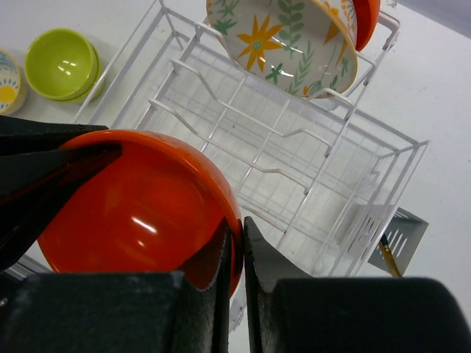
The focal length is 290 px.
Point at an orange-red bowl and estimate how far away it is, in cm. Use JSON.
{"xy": [154, 206], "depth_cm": 17.8}
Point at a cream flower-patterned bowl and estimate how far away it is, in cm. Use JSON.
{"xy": [295, 43], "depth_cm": 24.6}
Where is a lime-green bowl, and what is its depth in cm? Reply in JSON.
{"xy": [61, 62], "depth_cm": 47.3}
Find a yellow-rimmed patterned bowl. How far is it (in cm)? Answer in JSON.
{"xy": [13, 90], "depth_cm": 49.4}
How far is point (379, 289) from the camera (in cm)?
3.3
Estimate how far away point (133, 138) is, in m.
0.117
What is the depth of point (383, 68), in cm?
49.3
